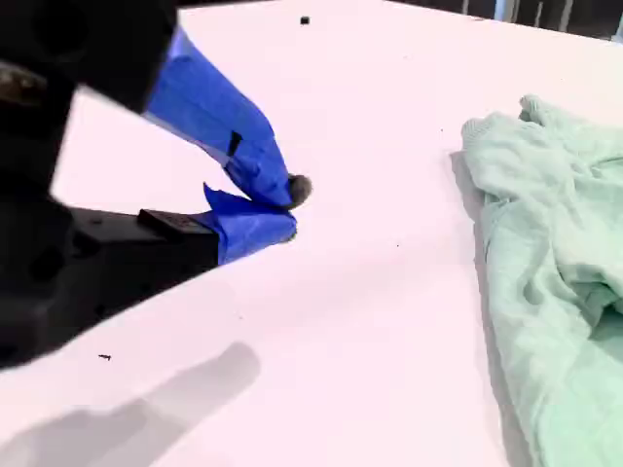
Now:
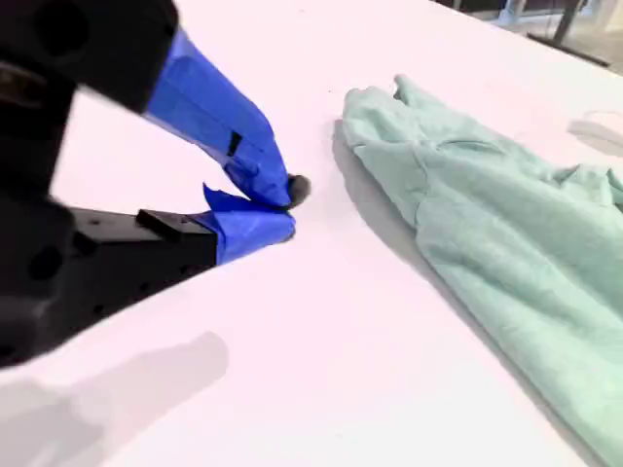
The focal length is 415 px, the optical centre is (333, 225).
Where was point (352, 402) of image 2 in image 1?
out of view
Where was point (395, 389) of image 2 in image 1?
out of view
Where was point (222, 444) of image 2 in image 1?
out of view
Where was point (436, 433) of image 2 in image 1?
out of view
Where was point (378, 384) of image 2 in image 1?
out of view
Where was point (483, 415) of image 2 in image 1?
out of view
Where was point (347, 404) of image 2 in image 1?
out of view
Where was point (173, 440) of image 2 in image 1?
out of view
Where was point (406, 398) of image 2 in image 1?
out of view
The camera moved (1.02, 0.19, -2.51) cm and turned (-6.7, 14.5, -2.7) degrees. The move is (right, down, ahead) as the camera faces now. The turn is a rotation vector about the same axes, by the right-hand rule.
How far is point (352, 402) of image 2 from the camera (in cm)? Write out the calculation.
In image 1: out of view, so can't triangulate
Estimated depth ≈ 13.8 cm
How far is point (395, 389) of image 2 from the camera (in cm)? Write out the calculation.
In image 1: out of view, so can't triangulate
Estimated depth ≈ 14.3 cm
